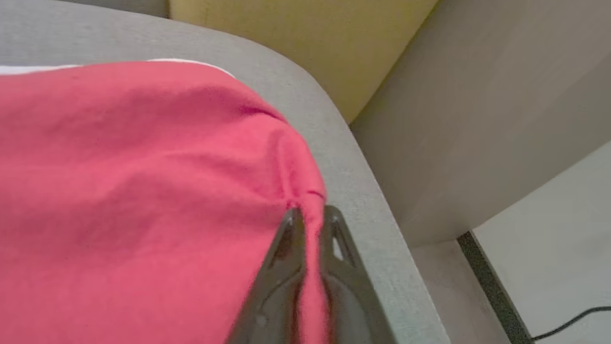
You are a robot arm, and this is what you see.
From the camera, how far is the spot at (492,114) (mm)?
It's roughly 411 millimetres from the lens.

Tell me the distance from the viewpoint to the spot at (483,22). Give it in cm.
Estimated at 41.2 centimetres.

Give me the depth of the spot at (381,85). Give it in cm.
Its depth is about 55.4 centimetres.

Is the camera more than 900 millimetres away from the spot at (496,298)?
Nope

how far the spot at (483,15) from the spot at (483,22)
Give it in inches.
It comes to 0.3 inches.

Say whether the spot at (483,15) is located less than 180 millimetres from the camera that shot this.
Nope

